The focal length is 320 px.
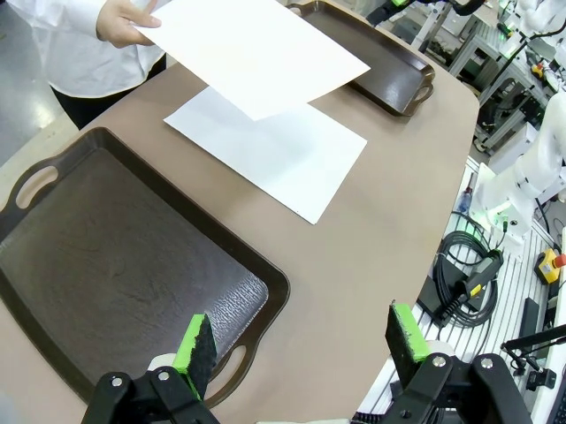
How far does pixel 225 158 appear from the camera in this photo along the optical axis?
1.589 feet

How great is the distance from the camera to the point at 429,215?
1.750 feet

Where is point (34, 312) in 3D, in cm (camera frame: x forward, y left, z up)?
(31.7, 32.4, -12.7)

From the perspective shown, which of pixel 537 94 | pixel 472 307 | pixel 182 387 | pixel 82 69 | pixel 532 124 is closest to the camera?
pixel 182 387

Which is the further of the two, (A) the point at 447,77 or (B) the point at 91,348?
(A) the point at 447,77

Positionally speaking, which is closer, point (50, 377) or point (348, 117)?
point (50, 377)

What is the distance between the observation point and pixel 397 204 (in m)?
0.53

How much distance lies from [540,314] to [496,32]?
2.11 m

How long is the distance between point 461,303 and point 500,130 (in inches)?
70.58

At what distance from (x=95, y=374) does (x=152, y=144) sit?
1.128 feet

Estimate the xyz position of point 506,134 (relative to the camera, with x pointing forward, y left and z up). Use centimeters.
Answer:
(183.1, -160.4, 57.9)

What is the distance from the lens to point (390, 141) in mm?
590

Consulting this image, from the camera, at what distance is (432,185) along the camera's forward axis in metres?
0.57

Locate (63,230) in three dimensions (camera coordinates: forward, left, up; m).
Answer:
(0.373, 0.302, -0.021)

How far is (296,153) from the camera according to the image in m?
0.52

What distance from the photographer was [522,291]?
700 mm

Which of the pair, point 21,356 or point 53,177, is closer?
point 21,356

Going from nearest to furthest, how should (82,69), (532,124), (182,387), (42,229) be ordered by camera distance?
(182,387) → (42,229) → (82,69) → (532,124)

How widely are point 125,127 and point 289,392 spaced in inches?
18.36

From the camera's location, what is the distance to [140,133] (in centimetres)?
47.0

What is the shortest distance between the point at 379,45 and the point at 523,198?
0.56 m

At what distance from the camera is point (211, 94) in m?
0.54

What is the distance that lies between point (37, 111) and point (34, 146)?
0.26 metres
